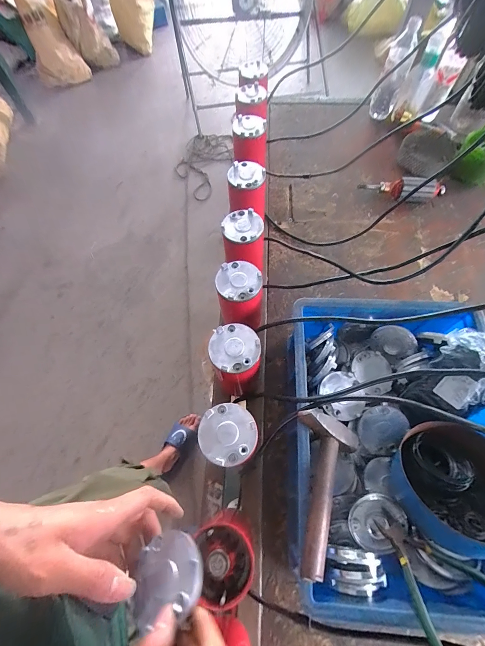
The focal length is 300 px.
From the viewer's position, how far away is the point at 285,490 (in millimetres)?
507

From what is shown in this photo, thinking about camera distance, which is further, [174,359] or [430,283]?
[174,359]

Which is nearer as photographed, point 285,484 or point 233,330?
point 233,330

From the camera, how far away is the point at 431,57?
80.0 centimetres

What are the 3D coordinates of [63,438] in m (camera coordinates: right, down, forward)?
(-0.805, 0.520, 1.343)

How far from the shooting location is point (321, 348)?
1.697 ft

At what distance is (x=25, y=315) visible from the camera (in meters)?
1.657

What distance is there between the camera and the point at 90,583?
224mm

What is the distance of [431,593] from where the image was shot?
36.0 centimetres

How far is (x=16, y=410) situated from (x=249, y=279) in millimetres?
1539

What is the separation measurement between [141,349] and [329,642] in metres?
1.310

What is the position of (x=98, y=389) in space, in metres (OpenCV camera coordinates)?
(-0.704, 0.327, 1.456)

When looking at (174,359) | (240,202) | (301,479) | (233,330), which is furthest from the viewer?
(174,359)

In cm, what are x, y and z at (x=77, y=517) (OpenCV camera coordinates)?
(-13.7, 16.2, 24.8)

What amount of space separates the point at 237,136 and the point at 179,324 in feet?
3.567

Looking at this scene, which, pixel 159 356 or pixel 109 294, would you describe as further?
pixel 109 294

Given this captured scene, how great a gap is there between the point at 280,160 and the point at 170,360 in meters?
1.010

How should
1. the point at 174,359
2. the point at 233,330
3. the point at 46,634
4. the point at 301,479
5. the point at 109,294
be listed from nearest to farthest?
the point at 46,634
the point at 301,479
the point at 233,330
the point at 174,359
the point at 109,294

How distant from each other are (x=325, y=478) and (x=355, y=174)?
0.811 meters

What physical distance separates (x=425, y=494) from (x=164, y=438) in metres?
1.087

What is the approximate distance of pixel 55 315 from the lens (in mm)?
1607

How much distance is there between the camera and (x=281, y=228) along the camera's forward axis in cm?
76.4

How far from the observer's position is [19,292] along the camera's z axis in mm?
1754
